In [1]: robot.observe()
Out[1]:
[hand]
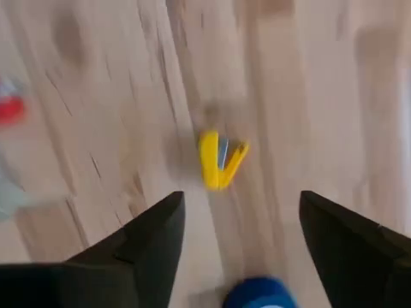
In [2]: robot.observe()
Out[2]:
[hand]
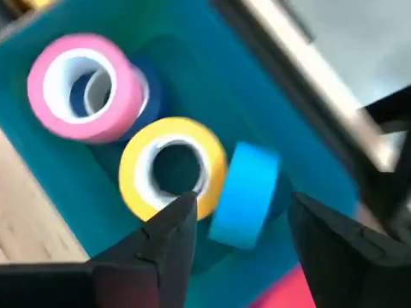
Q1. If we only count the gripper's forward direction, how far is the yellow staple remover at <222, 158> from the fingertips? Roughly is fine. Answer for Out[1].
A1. 9 centimeters ahead.

